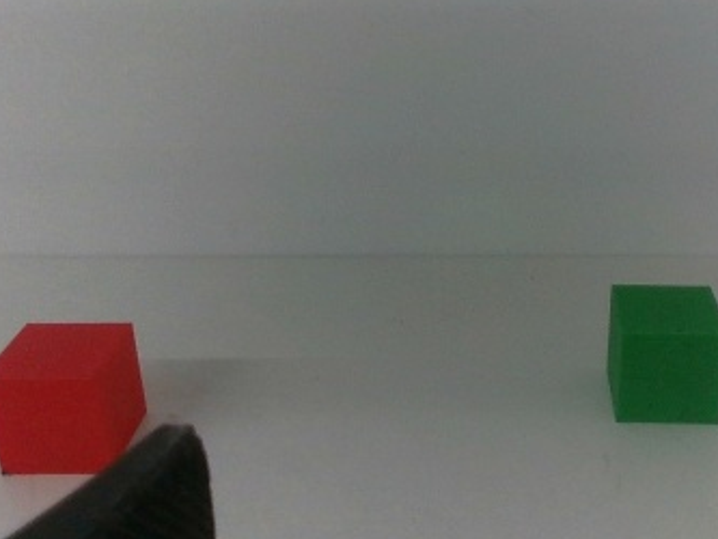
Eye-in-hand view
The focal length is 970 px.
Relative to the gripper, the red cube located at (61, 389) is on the left.
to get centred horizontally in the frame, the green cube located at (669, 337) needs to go left.
